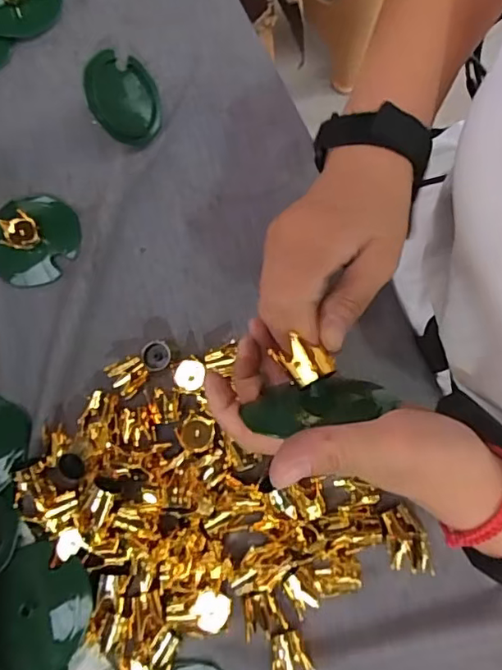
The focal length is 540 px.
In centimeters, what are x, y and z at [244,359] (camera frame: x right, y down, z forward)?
(-0.4, 1.1, 29.8)

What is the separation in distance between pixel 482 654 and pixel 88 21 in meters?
0.592

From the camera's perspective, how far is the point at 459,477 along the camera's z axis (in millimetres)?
236

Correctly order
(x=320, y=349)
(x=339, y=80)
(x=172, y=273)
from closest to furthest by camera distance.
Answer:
1. (x=320, y=349)
2. (x=172, y=273)
3. (x=339, y=80)

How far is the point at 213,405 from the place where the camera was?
0.276 m

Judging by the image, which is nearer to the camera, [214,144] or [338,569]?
[338,569]

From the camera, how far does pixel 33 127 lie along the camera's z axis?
1.483ft

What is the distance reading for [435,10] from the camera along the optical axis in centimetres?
30.2

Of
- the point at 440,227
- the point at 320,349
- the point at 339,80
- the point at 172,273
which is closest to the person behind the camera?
the point at 320,349

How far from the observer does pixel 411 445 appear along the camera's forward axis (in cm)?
22.7

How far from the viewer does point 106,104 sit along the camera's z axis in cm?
41.1

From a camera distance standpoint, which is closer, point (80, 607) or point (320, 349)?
point (320, 349)

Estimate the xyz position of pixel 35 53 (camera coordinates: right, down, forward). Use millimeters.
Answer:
(-195, -255, 462)

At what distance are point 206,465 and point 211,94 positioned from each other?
30.6 cm

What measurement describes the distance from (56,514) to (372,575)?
0.226 meters

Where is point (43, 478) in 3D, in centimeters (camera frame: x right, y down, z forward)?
(-14.8, 9.9, 40.1)

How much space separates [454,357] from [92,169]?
321mm

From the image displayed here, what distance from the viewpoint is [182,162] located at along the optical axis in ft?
1.456

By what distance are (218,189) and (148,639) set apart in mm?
332

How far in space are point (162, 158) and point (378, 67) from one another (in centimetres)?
19.7

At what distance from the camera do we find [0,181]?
0.446m

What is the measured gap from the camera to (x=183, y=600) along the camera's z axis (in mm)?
391

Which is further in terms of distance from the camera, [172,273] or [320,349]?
[172,273]
